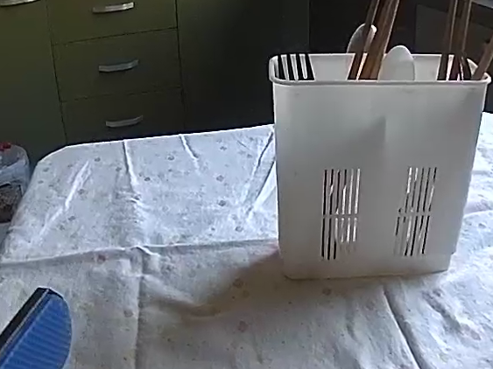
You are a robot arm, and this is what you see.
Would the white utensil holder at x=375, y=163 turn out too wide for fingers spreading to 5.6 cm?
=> yes
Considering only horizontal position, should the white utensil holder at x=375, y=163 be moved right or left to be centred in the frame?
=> left
